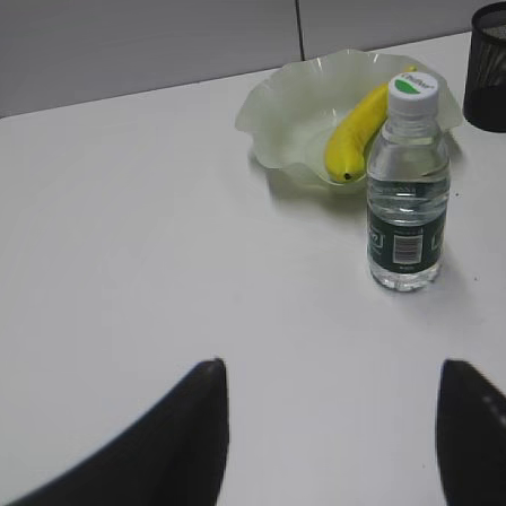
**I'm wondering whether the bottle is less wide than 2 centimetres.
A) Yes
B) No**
B) No

